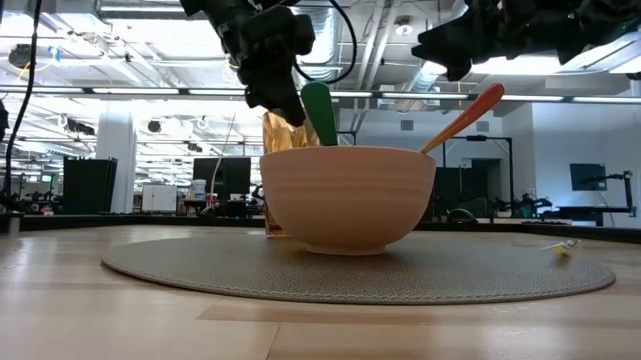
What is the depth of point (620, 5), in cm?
38.8
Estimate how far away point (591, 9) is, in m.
0.409
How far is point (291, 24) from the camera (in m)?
0.332
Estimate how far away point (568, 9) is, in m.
0.422
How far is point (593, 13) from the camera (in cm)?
40.7
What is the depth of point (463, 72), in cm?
50.2
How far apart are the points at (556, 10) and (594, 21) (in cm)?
4.7
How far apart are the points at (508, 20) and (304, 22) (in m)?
0.232
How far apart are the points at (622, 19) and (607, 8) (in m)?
0.022
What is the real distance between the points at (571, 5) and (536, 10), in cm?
5.8
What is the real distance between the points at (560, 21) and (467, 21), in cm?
12.0
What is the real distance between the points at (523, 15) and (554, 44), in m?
0.120
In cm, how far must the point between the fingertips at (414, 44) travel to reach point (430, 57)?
3.5
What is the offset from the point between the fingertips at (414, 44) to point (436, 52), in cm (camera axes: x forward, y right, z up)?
1.9, 3.7, -0.4
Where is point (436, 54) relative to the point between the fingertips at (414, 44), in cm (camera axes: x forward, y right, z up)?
1.9, 3.7, -0.6
